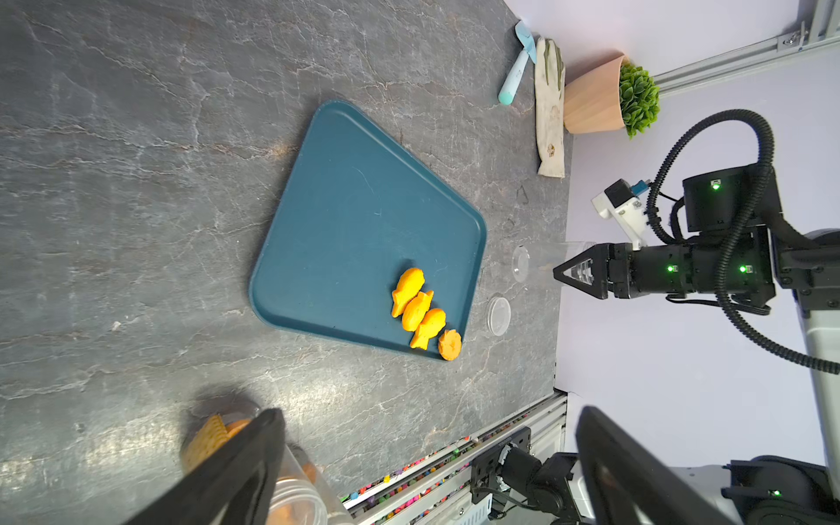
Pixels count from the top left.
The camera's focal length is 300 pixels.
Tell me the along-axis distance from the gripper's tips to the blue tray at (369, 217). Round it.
approx. 0.25 metres
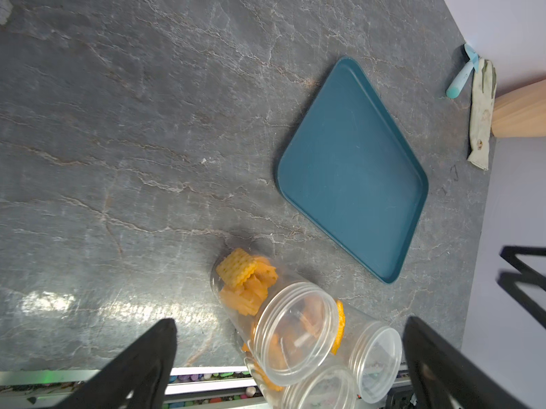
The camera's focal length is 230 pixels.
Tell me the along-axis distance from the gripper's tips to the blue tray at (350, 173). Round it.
approx. 0.26 metres
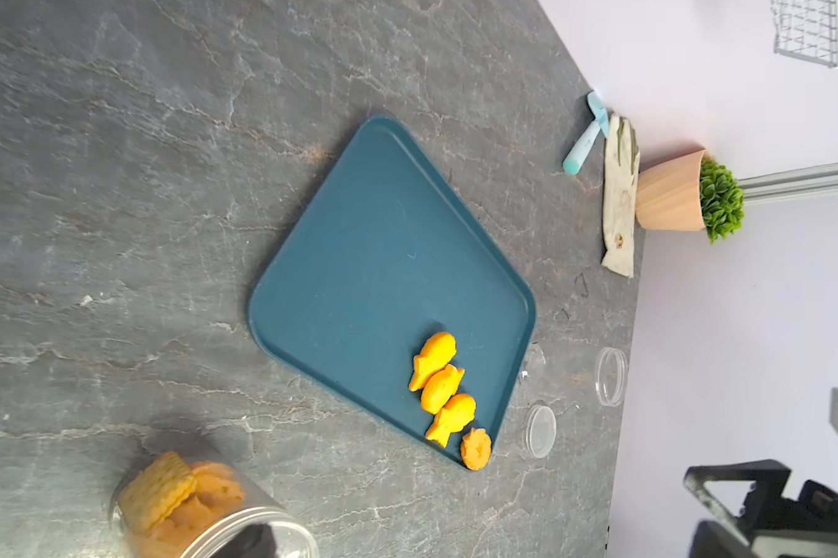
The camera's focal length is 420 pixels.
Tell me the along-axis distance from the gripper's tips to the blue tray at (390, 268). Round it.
approx. 0.29 metres
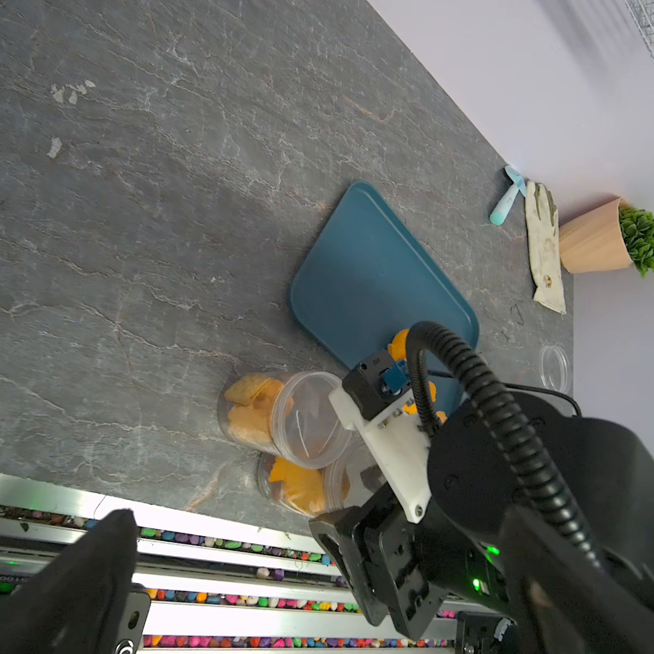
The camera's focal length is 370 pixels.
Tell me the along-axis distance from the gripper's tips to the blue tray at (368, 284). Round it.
approx. 0.38 metres
